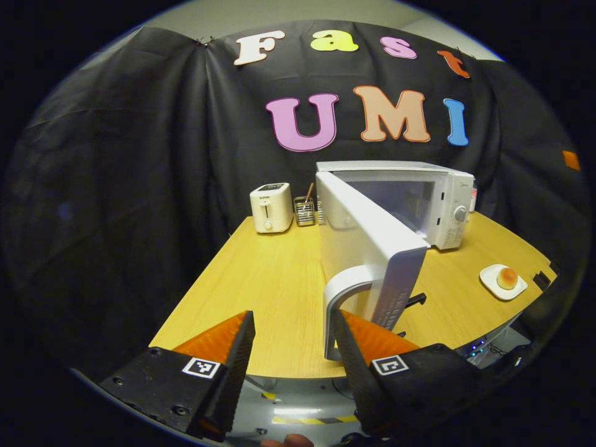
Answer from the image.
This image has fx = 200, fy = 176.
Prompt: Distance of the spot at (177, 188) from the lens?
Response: 0.618 metres.

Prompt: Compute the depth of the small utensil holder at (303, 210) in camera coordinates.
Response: 0.715 metres.

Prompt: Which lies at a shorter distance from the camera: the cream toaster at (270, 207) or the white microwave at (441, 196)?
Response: The white microwave.

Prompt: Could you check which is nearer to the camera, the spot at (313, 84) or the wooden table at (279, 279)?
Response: The wooden table at (279, 279).

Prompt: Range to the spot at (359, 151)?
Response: 0.747 metres.

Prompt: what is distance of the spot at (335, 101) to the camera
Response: 0.663 metres.

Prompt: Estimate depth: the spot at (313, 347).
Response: 0.245 metres.

